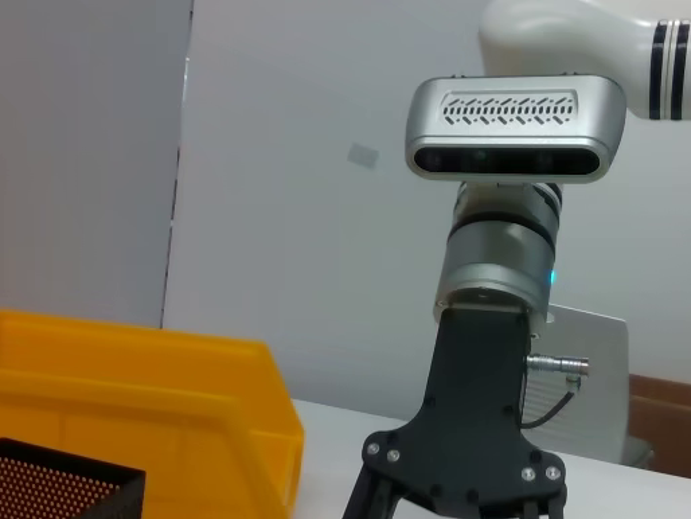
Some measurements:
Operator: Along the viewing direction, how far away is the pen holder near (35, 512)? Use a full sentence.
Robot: The pen holder near (35, 512) appears at a camera distance of 36.3 cm.
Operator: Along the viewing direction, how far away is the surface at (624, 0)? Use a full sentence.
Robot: The surface at (624, 0) appears at a camera distance of 246.8 cm.
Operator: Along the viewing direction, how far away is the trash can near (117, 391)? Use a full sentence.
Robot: The trash can near (117, 391) appears at a camera distance of 42.8 cm.
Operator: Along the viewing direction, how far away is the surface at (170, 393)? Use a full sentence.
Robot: The surface at (170, 393) appears at a camera distance of 42.7 cm.
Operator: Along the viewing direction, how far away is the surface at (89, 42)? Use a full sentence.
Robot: The surface at (89, 42) appears at a camera distance of 71.9 cm.
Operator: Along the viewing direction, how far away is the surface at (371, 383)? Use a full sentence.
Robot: The surface at (371, 383) appears at a camera distance of 92.3 cm.
